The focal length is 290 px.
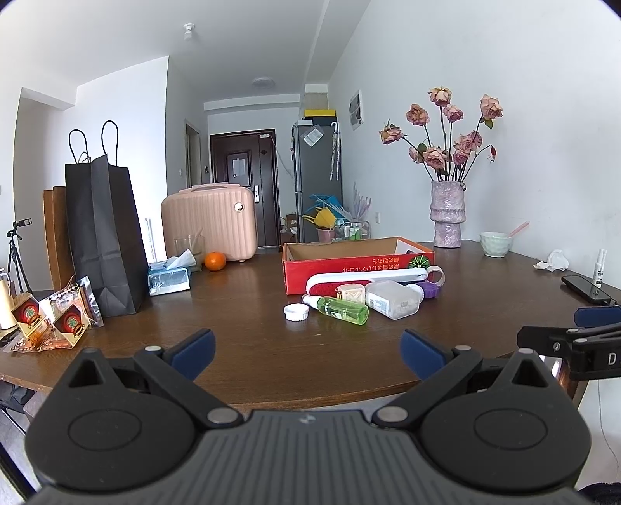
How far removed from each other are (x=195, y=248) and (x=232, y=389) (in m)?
0.613

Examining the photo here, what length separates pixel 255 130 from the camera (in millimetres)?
4710

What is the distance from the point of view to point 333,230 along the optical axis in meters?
2.838

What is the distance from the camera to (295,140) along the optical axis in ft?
10.631

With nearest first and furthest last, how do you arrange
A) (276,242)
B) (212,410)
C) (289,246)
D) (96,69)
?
(212,410) < (289,246) < (96,69) < (276,242)

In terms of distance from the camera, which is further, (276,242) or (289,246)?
(276,242)

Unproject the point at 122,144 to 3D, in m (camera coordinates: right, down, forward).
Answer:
(-2.049, -1.265, 2.515)

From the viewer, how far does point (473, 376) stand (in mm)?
79

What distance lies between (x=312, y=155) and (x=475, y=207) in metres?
2.553

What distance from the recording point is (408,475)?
40 mm

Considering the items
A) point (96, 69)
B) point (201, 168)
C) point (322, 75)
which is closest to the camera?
point (96, 69)

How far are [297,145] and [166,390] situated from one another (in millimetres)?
3479

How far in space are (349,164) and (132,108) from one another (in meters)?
2.530

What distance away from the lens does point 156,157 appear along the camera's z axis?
2629 millimetres

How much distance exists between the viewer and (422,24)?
1.081m

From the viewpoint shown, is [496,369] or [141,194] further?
[141,194]

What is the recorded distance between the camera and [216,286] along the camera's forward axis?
665 millimetres

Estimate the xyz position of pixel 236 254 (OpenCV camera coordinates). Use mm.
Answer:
(-225, -17, 882)

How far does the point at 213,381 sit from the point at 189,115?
4.120 meters

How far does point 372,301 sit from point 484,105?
72.8cm

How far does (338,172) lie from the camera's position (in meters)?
3.376

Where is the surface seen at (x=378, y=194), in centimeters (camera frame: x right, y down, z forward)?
(55.7, -52.6, 225.2)
